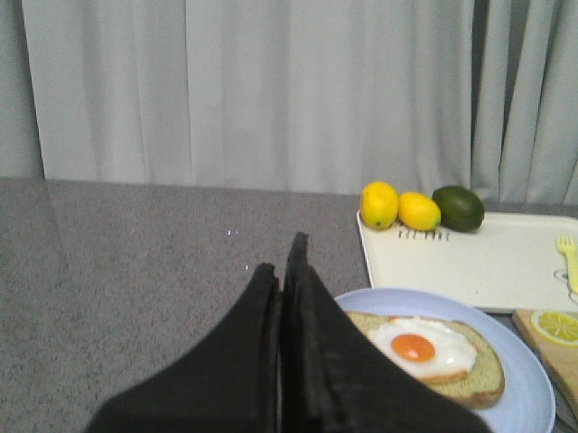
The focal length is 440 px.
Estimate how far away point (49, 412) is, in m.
0.39
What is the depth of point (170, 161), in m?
0.84
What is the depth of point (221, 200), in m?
0.81
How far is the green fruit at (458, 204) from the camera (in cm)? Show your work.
True size ≈ 7.5 cm
Endpoints: (452, 186), (468, 231)
Apparent size = √((468 − 452)² + (231 − 186)²) = 48 px
Depth = focal length × true size / apparent size = 440 × 7.5 / 48 = 68.8 cm
